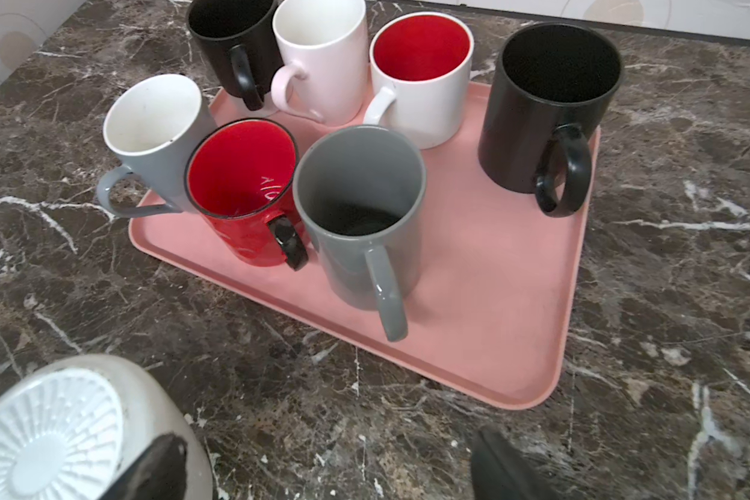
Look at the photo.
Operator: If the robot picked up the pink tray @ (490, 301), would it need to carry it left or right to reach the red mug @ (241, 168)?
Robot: left
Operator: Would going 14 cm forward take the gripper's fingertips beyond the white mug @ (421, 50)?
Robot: no
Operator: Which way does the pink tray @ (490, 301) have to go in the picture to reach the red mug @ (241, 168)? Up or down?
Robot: up
